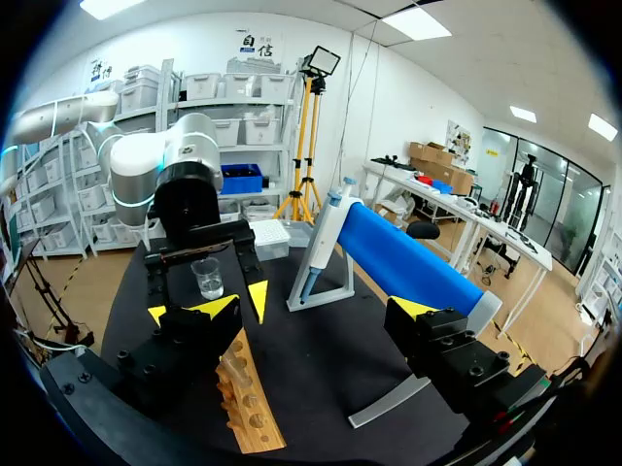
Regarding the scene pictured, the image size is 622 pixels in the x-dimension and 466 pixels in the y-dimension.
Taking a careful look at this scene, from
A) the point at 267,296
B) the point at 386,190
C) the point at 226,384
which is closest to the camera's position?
the point at 226,384

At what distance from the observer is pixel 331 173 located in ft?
8.665

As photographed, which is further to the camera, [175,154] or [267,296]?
[267,296]

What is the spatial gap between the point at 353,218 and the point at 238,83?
1.717 m

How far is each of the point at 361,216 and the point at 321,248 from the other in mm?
76

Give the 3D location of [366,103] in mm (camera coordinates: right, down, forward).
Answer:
(700, -1678, 2365)

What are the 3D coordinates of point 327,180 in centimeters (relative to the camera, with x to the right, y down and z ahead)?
(15.4, -61.6, 265.6)

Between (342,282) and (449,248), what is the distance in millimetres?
2497

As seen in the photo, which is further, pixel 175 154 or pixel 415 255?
pixel 175 154

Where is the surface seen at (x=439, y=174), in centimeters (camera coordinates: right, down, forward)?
(186.7, -78.8, 260.2)

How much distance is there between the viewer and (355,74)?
2094mm

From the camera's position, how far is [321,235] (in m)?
0.298

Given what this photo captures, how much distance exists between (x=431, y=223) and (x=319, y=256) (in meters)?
1.416

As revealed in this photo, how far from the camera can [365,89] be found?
225.9 cm

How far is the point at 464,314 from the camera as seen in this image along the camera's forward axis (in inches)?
5.22

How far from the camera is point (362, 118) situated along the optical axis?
2.456 m

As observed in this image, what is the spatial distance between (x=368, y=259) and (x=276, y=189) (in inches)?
68.51

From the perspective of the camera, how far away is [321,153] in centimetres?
245.3

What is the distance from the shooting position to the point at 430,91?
2.601 metres

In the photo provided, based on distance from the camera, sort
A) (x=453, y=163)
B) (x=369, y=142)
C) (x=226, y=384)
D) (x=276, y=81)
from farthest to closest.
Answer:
(x=453, y=163)
(x=369, y=142)
(x=276, y=81)
(x=226, y=384)

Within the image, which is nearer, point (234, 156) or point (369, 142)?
point (234, 156)

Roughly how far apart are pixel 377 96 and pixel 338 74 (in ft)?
2.228

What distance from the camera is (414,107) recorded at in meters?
2.644
